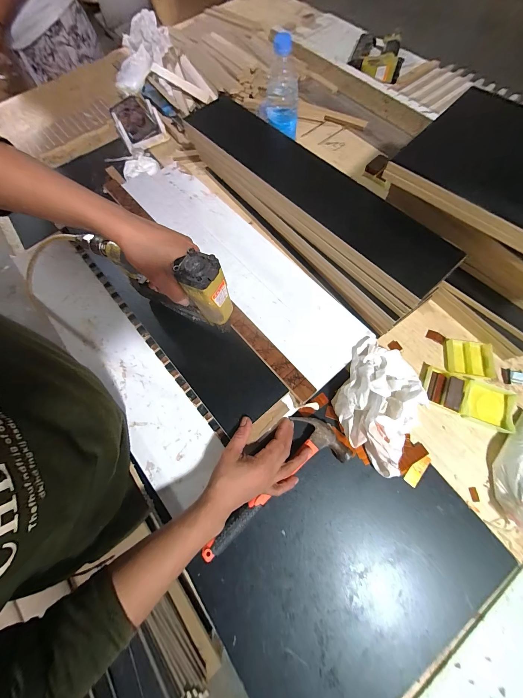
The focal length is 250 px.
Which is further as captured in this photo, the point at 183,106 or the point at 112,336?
the point at 183,106

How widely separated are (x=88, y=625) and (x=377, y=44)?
1.317 m

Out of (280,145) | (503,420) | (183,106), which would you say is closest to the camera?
(503,420)

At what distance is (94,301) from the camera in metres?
0.500

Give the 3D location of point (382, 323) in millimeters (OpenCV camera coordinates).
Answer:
(205, -43, 428)

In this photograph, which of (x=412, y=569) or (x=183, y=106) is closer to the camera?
(x=412, y=569)

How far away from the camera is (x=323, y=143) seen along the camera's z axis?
655 millimetres

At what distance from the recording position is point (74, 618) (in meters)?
0.238

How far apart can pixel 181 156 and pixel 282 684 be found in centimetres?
99.4

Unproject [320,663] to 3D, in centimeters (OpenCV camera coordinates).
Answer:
(7.3, 39.1, 31.5)

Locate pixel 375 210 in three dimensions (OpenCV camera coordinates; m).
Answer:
(0.199, -0.240, 0.441)

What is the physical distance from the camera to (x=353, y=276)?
1.390 feet

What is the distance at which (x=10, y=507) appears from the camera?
0.577 feet

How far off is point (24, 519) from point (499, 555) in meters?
0.543

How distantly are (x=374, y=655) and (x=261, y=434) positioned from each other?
0.294 m

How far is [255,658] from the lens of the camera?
32.1 cm

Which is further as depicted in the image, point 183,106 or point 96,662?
point 183,106

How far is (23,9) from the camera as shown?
0.788 meters

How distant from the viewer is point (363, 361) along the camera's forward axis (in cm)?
41.6

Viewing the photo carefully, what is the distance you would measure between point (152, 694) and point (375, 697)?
783 millimetres

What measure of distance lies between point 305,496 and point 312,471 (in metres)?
0.037

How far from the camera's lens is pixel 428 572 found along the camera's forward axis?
0.343 meters

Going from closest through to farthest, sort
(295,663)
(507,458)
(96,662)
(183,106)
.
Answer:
(96,662) → (295,663) → (507,458) → (183,106)
